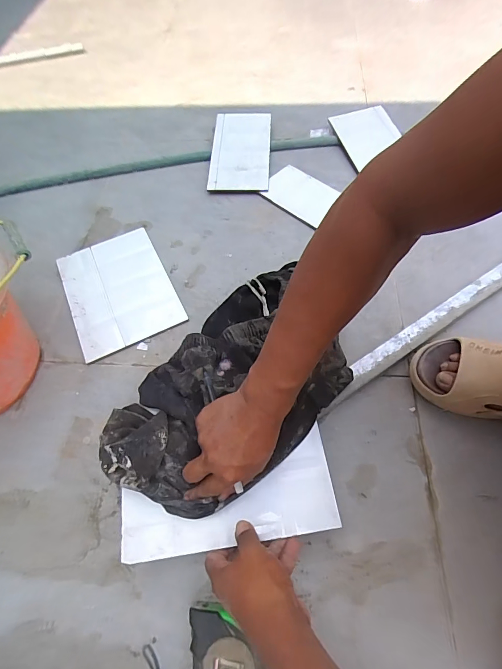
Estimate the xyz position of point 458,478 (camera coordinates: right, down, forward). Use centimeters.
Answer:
(27.2, 18.9, 46.5)

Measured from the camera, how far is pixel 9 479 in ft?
1.606

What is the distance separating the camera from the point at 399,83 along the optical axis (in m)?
0.984

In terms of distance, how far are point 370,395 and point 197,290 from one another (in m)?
0.338

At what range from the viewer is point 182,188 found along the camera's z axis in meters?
0.738

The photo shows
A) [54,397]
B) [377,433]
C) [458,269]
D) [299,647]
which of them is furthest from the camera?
[458,269]

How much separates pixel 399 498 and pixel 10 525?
1.669 ft

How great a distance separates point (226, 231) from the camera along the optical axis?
70.5 centimetres

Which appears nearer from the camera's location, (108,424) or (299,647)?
(299,647)

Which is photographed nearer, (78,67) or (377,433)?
(377,433)

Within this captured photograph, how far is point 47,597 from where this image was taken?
423 mm

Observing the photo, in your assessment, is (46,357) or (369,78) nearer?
(46,357)

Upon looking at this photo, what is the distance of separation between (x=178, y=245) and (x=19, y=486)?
462mm

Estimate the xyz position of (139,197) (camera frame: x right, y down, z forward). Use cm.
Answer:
(-23.1, -28.4, 73.2)

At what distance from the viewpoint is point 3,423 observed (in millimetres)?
530

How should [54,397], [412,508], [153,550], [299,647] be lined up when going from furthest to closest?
1. [54,397]
2. [412,508]
3. [153,550]
4. [299,647]

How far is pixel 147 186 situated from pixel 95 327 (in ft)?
1.095

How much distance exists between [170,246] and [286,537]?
0.529m

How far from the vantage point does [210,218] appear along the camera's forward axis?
70.9 cm

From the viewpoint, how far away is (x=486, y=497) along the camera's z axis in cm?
45.3

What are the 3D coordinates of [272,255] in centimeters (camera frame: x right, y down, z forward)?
(4.1, -14.8, 66.7)

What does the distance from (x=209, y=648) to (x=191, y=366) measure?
29.7 cm

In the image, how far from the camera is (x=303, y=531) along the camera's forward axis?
397mm
